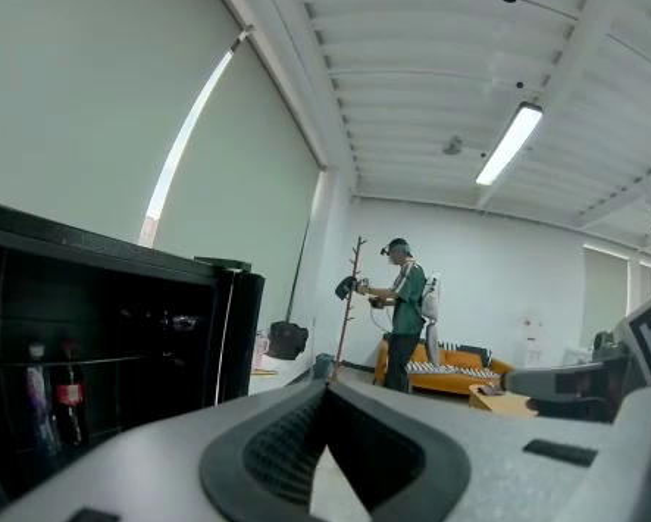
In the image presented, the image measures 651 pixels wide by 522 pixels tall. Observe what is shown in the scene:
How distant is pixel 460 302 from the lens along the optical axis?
289.0cm

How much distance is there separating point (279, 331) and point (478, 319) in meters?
2.769

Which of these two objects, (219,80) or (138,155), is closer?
(138,155)

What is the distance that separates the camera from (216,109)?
1042mm

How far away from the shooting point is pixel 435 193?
10.403 ft

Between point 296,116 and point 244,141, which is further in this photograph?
point 296,116

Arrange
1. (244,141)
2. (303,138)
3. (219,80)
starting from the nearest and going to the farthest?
(219,80), (244,141), (303,138)

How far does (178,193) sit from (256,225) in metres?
0.697

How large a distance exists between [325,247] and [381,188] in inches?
60.83

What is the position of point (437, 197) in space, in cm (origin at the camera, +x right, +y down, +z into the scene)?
(170.6, -99.0, 315.6)

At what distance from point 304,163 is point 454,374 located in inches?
115.20

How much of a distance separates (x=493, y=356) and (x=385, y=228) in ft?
8.295

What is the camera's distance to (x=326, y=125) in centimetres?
202.4

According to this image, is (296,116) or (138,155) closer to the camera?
(138,155)

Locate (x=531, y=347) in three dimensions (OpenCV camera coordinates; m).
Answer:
(2.872, 1.163, 2.282)

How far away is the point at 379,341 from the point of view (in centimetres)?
305.3

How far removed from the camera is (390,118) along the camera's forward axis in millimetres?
2050

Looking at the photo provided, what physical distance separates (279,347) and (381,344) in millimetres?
1698

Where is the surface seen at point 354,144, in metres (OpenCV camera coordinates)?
(0.360, -1.448, 2.597)

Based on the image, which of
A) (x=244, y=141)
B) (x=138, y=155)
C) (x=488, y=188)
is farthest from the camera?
(x=488, y=188)

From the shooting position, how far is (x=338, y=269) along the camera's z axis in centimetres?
324.9

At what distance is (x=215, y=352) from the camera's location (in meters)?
0.336

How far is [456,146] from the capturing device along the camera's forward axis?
5.790ft
